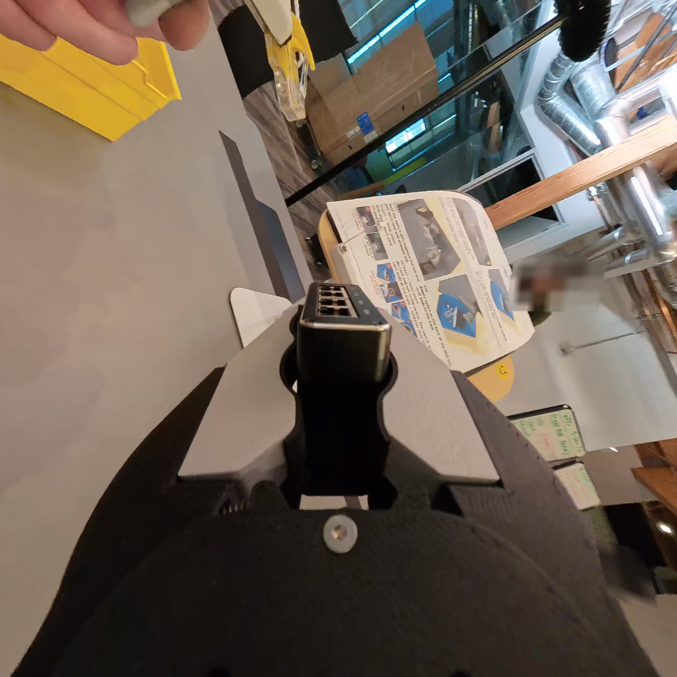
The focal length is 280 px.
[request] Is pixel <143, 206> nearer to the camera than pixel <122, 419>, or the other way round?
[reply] Out of pixel <122, 419> and pixel <143, 206>, closest to the camera is pixel <122, 419>.
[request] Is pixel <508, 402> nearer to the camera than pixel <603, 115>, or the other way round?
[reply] Out of pixel <603, 115> and pixel <508, 402>, closest to the camera is pixel <603, 115>.
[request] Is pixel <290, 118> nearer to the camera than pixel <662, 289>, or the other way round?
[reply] Out of pixel <662, 289> and pixel <290, 118>, closest to the camera is pixel <290, 118>.
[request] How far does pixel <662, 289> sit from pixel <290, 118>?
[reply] In the real scene, pixel <290, 118> and pixel <662, 289> are separated by 4.0 m, point to point.
